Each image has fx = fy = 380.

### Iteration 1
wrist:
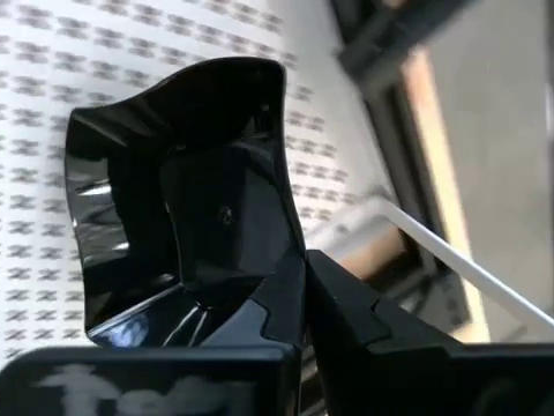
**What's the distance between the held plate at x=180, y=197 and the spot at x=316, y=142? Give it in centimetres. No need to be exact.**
7 centimeters

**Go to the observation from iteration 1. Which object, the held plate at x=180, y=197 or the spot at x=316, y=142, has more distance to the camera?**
the spot at x=316, y=142


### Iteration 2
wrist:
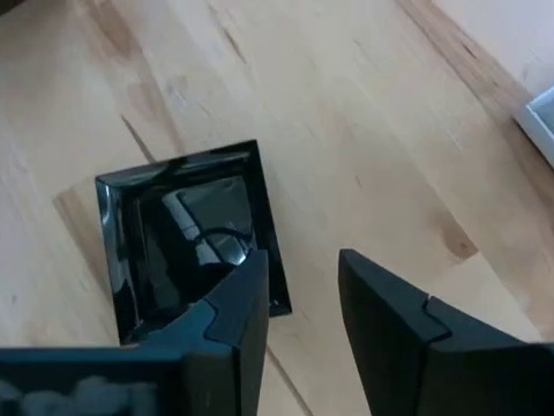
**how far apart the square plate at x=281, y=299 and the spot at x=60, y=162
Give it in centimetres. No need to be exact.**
11 centimeters


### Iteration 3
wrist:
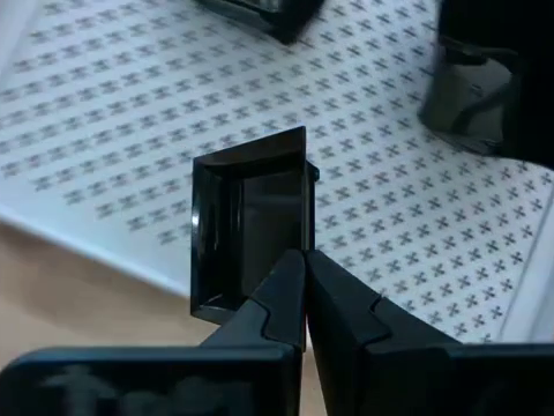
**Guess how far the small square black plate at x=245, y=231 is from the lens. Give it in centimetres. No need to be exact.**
14 centimeters


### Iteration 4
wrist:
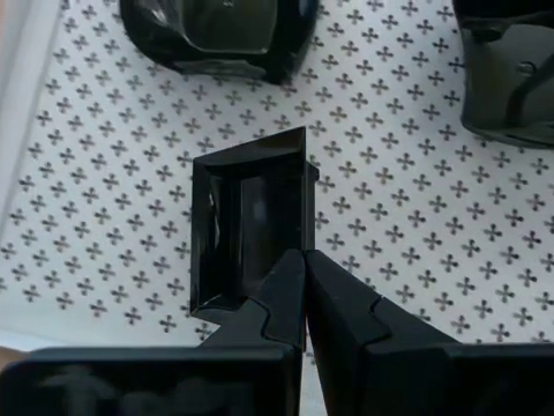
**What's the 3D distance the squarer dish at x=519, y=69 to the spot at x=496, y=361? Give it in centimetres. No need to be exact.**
16 centimeters

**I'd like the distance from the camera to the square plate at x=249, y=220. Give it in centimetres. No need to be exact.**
14 centimeters

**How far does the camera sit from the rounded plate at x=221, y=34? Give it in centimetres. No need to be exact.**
16 centimeters


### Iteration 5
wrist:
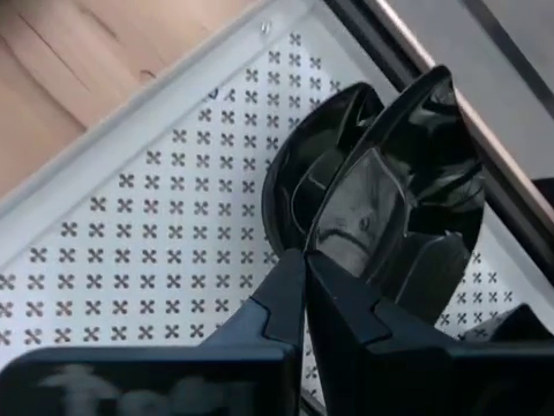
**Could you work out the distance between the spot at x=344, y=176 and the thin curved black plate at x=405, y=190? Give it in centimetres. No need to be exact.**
3 centimeters

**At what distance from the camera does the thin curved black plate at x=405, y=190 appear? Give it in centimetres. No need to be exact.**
15 centimeters

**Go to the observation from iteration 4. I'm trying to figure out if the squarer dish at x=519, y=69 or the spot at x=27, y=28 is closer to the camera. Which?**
the squarer dish at x=519, y=69

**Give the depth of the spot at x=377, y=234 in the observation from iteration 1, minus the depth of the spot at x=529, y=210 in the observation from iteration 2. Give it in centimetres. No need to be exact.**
7 centimeters

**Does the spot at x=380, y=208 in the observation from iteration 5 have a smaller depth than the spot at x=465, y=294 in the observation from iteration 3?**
yes

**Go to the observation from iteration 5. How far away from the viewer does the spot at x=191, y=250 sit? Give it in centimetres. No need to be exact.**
18 centimeters

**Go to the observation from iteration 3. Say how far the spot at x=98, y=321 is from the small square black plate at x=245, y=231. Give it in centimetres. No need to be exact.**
9 centimeters

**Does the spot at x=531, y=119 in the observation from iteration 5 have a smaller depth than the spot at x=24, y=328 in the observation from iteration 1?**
no

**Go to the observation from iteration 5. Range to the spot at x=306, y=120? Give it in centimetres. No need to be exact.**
17 centimeters

